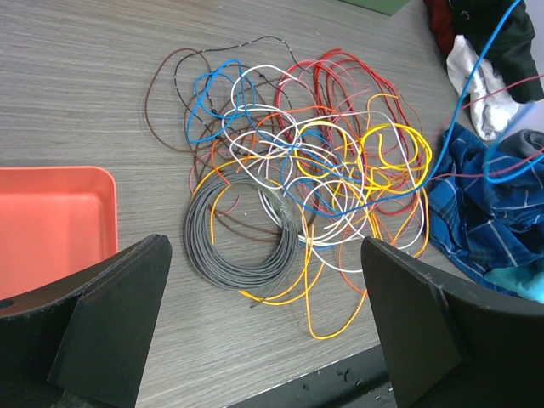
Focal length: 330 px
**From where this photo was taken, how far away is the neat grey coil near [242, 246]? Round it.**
34 cm.

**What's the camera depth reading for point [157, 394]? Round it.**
27 cm.

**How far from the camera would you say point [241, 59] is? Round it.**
40 cm.

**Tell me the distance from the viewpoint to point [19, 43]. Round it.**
28 cm.

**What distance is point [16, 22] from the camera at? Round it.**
29 cm.

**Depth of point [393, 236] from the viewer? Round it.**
46 cm.

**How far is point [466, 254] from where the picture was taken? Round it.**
49 cm.

